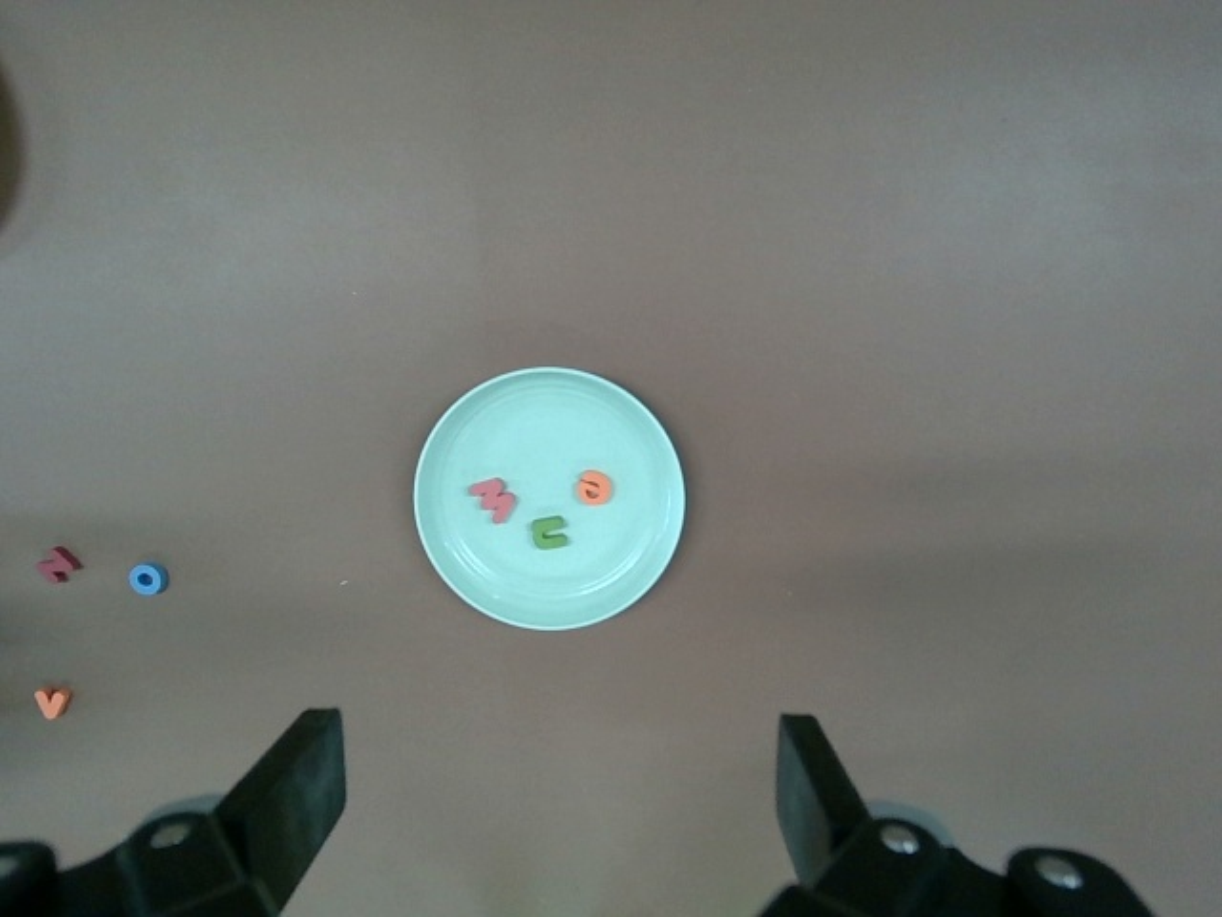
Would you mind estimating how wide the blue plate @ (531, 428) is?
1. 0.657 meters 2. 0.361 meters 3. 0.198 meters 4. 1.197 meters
3

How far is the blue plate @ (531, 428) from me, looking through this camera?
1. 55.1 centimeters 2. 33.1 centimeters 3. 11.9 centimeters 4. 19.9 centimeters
1

